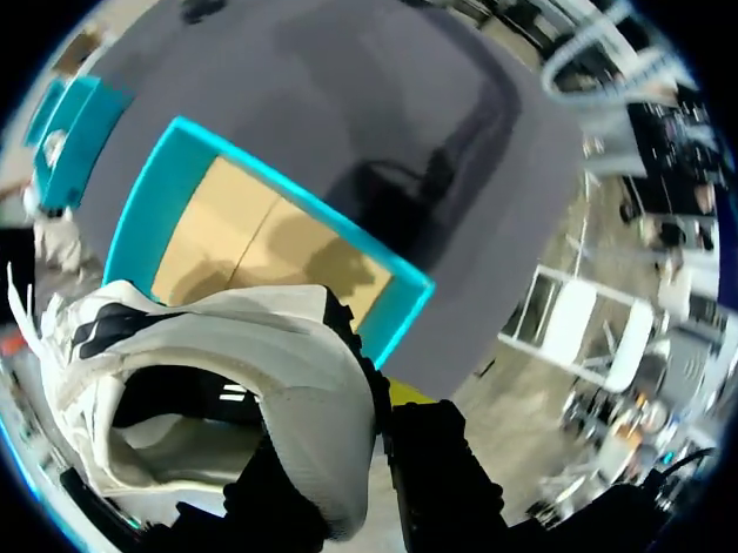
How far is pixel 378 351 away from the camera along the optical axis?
0.26 metres

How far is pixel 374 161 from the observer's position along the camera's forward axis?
359mm

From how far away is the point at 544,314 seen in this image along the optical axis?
132.7 centimetres

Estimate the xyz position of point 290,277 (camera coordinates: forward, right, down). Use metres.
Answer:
(0.360, -0.117, 0.001)

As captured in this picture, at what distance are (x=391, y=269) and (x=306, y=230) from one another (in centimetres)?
14.0

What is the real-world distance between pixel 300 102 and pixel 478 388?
5.380ft

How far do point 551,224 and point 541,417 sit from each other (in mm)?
2035

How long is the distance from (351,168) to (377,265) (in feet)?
0.51

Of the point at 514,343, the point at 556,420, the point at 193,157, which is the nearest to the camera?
the point at 193,157

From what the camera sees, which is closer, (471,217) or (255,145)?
(255,145)

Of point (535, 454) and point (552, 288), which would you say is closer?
point (552, 288)

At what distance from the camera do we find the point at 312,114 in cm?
33.7

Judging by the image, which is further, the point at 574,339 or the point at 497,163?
the point at 574,339

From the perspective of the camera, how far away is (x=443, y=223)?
38.3cm

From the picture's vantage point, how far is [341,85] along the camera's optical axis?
13.17 inches

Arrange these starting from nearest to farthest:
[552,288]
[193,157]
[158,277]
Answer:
[193,157], [158,277], [552,288]

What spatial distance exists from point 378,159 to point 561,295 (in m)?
0.99

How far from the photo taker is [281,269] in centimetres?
35.7

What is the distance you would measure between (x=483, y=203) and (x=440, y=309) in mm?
200

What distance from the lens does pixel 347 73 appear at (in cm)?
33.2

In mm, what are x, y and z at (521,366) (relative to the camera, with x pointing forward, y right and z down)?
(1381, 1040, 606)

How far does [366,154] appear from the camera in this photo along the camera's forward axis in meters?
0.36

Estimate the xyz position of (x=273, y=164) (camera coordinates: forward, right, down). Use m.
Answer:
(0.340, -0.148, -0.175)
